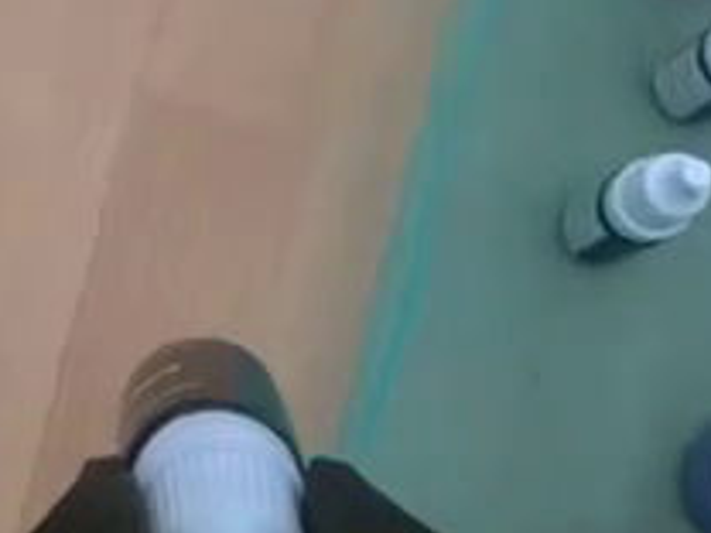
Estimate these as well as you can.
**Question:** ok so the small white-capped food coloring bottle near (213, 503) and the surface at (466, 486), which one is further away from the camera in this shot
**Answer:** The surface at (466, 486).

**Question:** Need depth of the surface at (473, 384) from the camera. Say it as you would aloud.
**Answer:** Two hundred eighty-one millimetres.

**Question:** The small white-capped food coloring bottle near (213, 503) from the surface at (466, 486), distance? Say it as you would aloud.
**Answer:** One hundred ninety millimetres.

